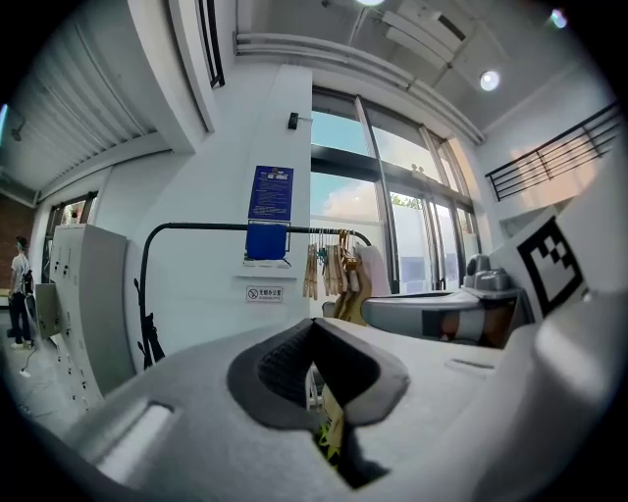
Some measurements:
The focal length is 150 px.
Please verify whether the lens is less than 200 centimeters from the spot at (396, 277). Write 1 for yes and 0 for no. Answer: 1
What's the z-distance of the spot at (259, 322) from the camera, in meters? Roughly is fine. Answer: 0.88
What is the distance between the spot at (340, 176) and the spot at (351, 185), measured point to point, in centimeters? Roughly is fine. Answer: 16
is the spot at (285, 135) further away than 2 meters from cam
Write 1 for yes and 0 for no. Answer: 0
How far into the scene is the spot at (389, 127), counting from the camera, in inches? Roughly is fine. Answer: 79
